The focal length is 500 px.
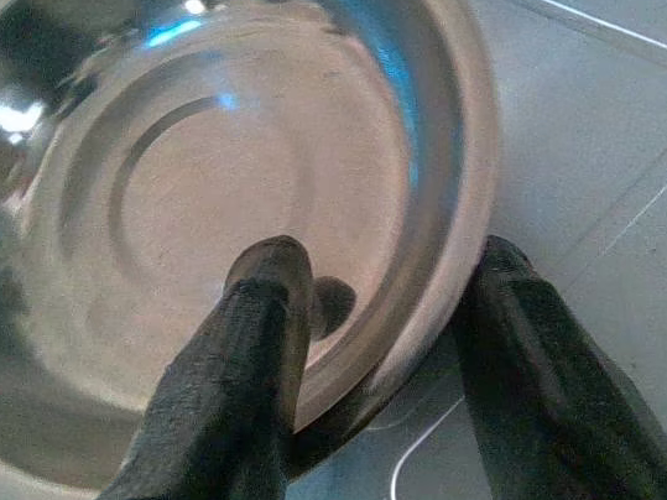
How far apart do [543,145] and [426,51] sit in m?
0.032

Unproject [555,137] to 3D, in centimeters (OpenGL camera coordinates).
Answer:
(4.7, 2.4, -10.6)

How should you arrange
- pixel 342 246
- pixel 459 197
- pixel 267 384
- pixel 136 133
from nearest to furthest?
pixel 267 384, pixel 459 197, pixel 342 246, pixel 136 133

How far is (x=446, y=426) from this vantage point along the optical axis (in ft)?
0.314

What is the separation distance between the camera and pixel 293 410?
72mm

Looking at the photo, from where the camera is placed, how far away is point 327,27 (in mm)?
135

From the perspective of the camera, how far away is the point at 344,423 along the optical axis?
0.078m

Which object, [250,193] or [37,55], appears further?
[37,55]

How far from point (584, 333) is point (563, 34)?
8.4 cm

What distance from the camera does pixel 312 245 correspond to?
0.120 metres

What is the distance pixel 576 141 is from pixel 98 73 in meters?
0.142

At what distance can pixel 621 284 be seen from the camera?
8.9 centimetres

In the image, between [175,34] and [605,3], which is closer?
[605,3]

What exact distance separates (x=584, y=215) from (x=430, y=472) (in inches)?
2.22

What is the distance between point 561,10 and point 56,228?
0.152 meters

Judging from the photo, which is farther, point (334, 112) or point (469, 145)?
point (334, 112)

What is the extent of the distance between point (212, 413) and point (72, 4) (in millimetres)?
152

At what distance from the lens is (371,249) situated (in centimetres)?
11.5

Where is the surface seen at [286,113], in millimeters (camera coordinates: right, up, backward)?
(-12, 37, -136)

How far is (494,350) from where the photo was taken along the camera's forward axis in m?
0.070

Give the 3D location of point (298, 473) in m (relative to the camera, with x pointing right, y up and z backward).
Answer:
(-0.005, -0.033, -0.076)

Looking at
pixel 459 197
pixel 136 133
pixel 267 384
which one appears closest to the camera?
pixel 267 384

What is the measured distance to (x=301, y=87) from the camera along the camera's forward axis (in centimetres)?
13.6
